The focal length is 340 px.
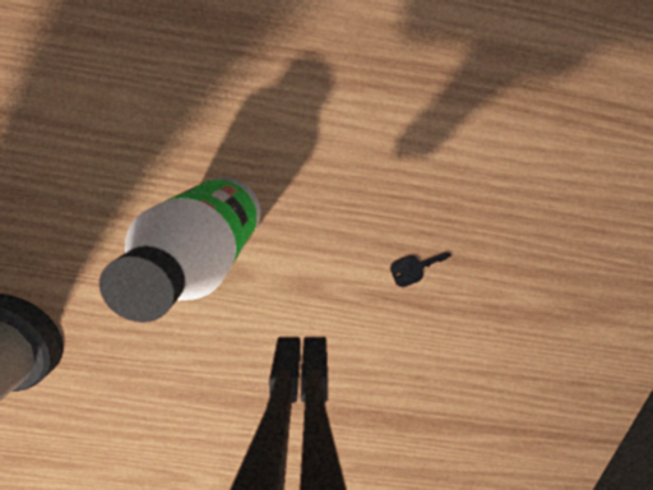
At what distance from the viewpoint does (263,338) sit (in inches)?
12.18

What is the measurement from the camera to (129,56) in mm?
233

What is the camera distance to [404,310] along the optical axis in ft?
0.989

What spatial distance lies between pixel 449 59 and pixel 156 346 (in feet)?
1.101

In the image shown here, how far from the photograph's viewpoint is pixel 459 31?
23.0 cm

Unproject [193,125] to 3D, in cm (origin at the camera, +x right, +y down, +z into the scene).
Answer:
(-9.7, -8.7, 24.8)

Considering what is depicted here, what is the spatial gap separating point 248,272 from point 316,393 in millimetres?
182

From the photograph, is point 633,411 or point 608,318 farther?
point 633,411

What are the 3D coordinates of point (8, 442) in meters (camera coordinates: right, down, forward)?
(-0.324, 0.201, 0.347)

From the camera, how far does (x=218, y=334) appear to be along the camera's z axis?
30.7 centimetres

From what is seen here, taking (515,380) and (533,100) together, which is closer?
(533,100)

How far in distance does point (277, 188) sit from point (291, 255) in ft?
0.187

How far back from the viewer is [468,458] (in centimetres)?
36.2

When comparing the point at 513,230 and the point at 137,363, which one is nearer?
the point at 513,230

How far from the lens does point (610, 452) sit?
36.1cm

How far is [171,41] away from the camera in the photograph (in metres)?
0.230

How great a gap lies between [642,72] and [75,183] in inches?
16.61
